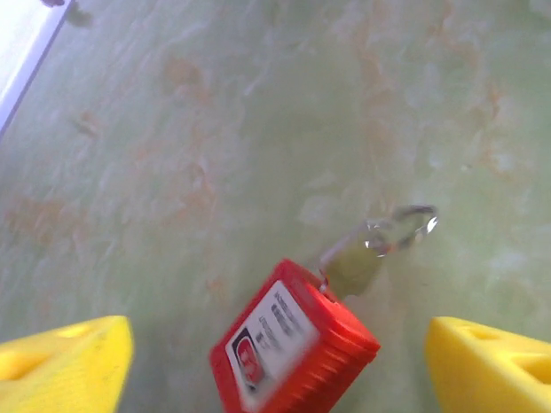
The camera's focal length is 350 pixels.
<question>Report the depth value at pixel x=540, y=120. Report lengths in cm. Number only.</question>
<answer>11.0</answer>
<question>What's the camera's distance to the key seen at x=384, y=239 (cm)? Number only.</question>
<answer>12.3</answer>
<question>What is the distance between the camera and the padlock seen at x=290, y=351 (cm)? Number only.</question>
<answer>10.0</answer>
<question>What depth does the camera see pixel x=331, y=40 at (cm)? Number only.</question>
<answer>17.1</answer>
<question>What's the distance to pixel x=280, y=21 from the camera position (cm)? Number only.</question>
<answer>19.8</answer>
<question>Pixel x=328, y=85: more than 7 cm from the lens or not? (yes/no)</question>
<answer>Yes</answer>
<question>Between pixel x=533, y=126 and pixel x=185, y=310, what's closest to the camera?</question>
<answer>pixel x=533, y=126</answer>
